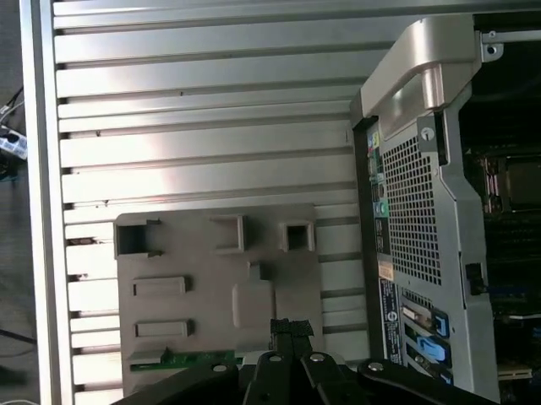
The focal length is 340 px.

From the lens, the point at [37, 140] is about 14 inches away.
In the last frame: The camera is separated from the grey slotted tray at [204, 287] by 14 inches.
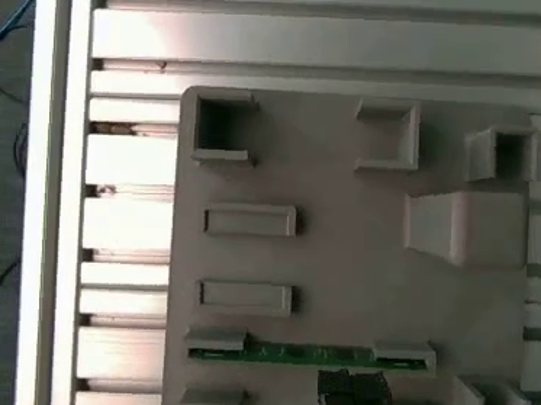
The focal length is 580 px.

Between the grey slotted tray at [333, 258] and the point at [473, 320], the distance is 4 inches.
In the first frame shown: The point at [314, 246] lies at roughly 13 inches from the camera.
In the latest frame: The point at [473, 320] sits 14 inches from the camera.
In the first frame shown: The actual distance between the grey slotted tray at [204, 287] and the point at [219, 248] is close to 2 inches.
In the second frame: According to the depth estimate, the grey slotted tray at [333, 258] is 14 inches from the camera.
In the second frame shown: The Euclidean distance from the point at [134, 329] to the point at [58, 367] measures 2 inches.
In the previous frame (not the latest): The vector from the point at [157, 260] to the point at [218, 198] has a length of 4 inches.
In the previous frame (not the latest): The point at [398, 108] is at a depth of 11 inches.
